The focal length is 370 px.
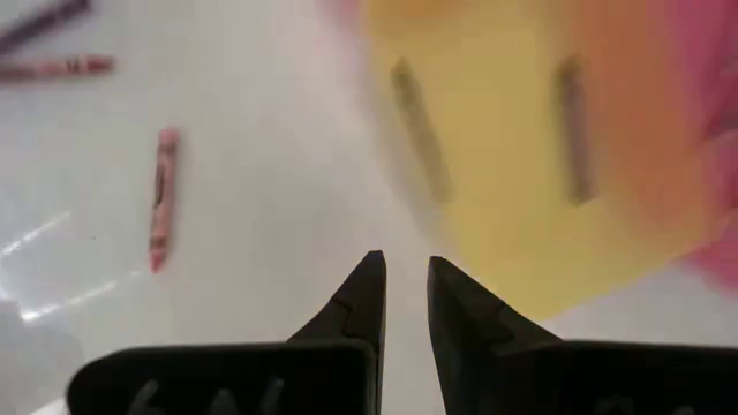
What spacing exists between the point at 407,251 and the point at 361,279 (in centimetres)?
19.8

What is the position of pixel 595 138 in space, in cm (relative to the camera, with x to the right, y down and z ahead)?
(16.8, -5.2, 27.7)

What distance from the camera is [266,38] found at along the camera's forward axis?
0.273 metres

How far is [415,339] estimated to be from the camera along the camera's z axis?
0.283 m

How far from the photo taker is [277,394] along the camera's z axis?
3.7 cm

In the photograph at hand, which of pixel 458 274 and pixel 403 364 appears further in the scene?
pixel 403 364

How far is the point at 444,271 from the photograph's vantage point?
92 millimetres

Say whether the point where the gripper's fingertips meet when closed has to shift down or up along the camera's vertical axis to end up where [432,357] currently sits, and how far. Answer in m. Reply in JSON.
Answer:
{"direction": "down", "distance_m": 0.095}

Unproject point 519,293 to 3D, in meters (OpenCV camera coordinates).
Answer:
(0.113, 0.064, 0.283)

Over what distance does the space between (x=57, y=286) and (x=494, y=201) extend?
328 mm

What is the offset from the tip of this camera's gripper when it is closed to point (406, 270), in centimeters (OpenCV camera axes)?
(1.7, 2.7, 17.2)

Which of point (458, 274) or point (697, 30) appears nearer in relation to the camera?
point (458, 274)

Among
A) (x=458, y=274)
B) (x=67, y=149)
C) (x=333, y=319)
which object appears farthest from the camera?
(x=67, y=149)

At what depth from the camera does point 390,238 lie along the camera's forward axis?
0.280m

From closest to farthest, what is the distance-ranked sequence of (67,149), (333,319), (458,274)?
(333,319), (458,274), (67,149)

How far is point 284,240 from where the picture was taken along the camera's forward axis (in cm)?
27.8

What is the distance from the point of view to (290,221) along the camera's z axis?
0.278m

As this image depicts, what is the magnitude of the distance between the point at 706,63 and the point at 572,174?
12.9cm

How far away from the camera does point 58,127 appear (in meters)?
0.269

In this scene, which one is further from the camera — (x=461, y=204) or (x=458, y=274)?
(x=461, y=204)

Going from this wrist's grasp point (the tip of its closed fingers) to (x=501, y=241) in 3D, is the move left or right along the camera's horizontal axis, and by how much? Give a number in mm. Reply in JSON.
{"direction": "right", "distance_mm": 87}

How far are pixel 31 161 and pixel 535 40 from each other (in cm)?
37.8

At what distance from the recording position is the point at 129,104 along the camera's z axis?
27.1 centimetres

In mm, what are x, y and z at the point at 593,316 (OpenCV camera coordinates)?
(175, 84, 292)

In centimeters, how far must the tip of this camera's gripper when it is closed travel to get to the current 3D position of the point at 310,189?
18.0

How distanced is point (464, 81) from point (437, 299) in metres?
0.223

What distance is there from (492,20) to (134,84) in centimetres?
26.6
